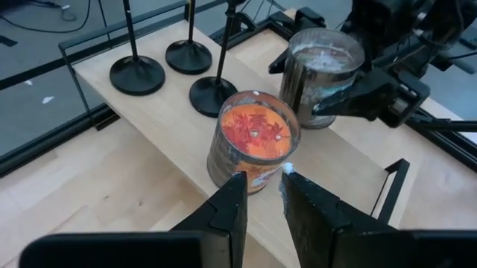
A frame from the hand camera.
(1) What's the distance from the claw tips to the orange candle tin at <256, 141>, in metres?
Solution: Around 0.115 m.
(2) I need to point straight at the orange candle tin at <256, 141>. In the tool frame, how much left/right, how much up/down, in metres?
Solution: Right 0.004 m, down 0.025 m.
